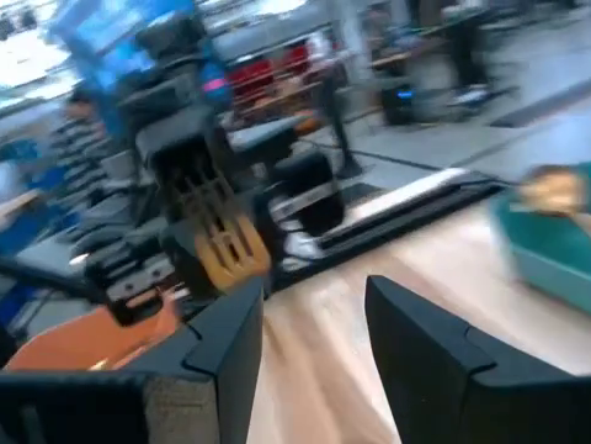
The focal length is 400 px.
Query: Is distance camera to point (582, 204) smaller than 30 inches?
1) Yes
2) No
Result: 1)
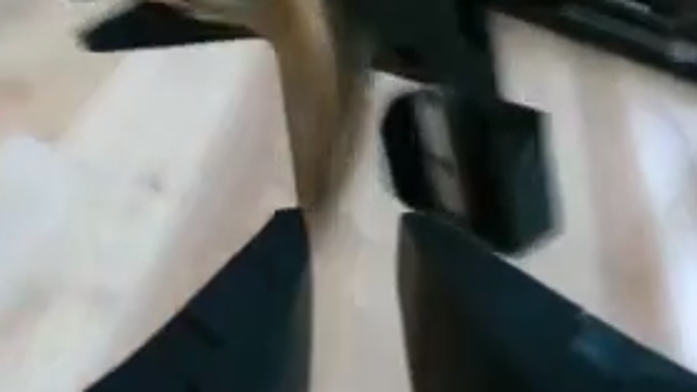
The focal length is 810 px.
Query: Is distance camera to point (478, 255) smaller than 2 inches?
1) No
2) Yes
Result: 1)
